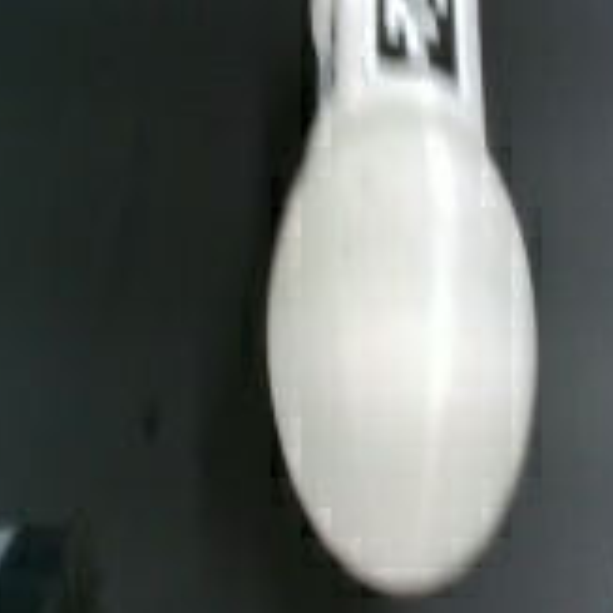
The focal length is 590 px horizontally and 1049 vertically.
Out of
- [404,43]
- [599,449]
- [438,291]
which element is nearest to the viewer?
[438,291]

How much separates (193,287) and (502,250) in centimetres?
9.0

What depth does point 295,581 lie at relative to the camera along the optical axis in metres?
0.158

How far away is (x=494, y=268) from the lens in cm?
12.1

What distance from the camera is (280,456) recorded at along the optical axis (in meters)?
0.164

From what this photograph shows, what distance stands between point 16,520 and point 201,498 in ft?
0.160

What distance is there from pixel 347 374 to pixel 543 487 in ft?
0.233

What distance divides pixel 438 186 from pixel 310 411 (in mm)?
38

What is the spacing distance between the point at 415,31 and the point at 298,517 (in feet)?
0.253

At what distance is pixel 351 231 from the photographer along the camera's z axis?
0.122 m

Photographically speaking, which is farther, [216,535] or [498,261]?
[216,535]

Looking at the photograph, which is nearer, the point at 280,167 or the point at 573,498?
the point at 573,498

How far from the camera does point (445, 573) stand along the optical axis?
0.408 feet

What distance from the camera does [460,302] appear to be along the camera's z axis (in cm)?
11.8

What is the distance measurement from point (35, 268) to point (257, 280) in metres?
0.065

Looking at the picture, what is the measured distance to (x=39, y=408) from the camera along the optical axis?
0.560ft

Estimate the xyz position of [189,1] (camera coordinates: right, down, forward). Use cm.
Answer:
(-3.8, -5.6, 19.4)

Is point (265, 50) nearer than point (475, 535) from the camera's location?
No

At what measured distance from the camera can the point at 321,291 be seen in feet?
0.406

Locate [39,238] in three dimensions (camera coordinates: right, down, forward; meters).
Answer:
(-0.079, -0.011, 0.180)

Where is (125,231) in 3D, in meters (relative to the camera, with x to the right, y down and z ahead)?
(-0.054, -0.013, 0.180)

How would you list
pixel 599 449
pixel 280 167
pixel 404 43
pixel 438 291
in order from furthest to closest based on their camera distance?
pixel 280 167, pixel 599 449, pixel 404 43, pixel 438 291

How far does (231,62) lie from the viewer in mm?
189
